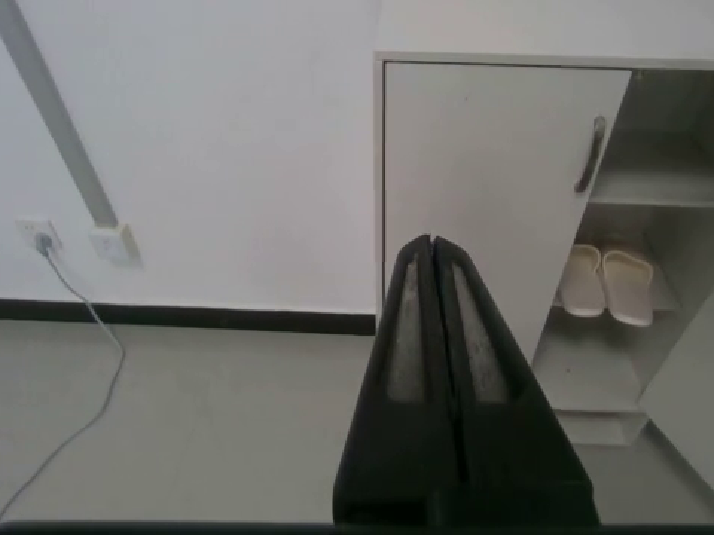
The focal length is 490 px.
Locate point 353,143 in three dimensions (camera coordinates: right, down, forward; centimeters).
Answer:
(-0.7, -23.5, 92.7)

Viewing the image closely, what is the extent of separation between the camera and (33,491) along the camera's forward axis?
3.418ft

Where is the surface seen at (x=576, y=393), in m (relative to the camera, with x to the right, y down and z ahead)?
(0.458, 0.263, 0.978)

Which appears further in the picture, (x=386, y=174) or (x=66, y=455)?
(x=66, y=455)

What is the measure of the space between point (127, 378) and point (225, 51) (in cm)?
82.4

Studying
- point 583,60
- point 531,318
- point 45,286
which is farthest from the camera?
point 45,286

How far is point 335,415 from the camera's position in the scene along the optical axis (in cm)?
113.5

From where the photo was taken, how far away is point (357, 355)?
1247mm

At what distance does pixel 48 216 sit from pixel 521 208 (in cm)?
102.8

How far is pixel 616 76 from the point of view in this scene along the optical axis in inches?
20.02

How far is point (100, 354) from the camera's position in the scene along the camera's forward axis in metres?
1.283

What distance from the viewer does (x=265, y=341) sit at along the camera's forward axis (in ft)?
4.251

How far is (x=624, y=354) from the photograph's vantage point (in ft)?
3.389

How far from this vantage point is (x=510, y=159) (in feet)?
1.920

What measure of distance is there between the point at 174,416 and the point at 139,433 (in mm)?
80

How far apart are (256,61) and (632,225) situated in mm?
803

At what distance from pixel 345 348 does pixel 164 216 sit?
538 millimetres

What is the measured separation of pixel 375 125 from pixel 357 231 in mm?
517

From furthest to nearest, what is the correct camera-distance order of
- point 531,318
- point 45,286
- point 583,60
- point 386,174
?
point 45,286
point 531,318
point 386,174
point 583,60

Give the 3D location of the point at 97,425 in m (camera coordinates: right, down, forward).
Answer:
(-0.593, 0.363, 1.141)

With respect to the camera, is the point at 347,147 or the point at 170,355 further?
the point at 170,355

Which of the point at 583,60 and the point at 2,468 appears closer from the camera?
the point at 583,60

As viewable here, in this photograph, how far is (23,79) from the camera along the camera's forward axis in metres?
0.880
